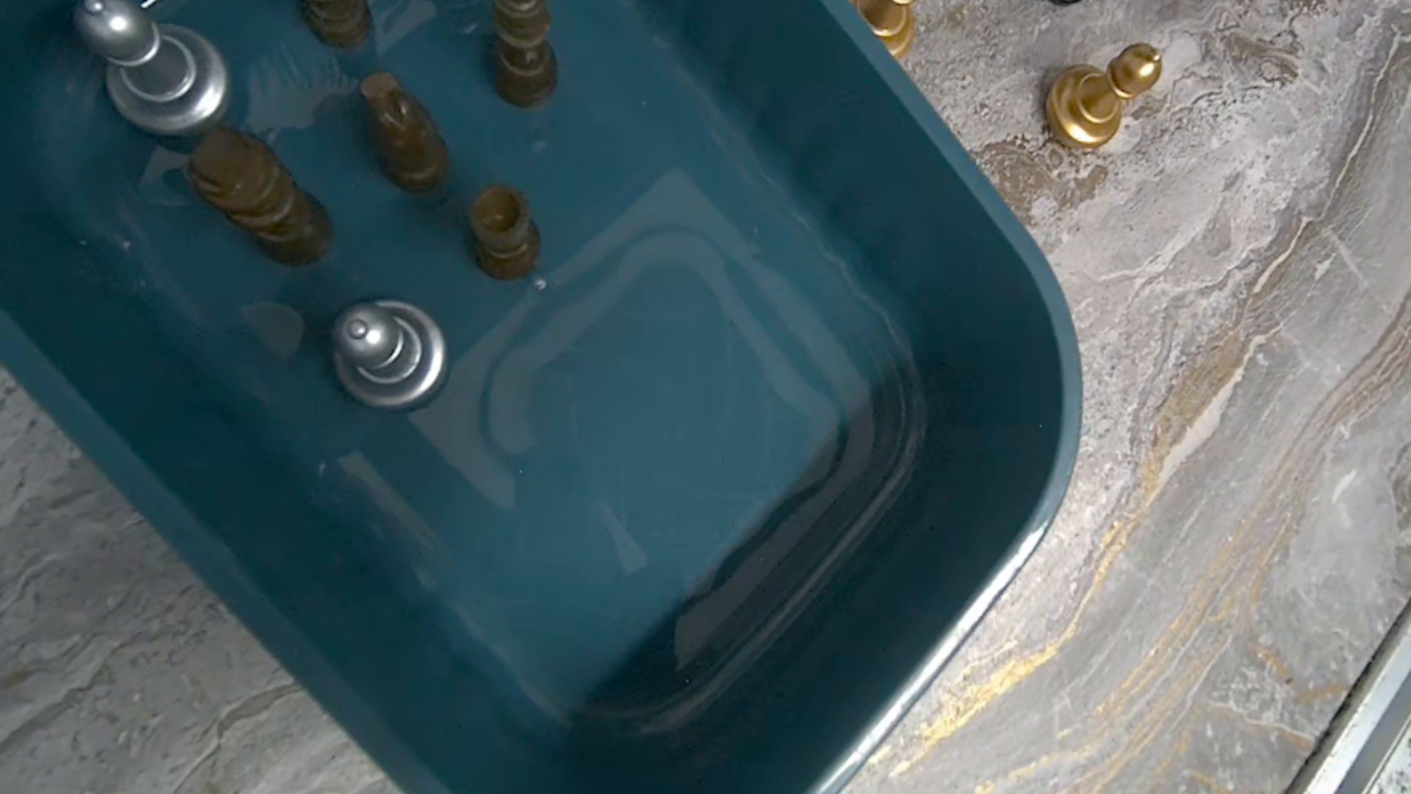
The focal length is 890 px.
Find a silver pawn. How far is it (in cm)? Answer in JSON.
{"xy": [164, 67], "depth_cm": 20.1}
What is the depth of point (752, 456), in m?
0.242
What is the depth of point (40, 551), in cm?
19.8
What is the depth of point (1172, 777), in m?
0.268
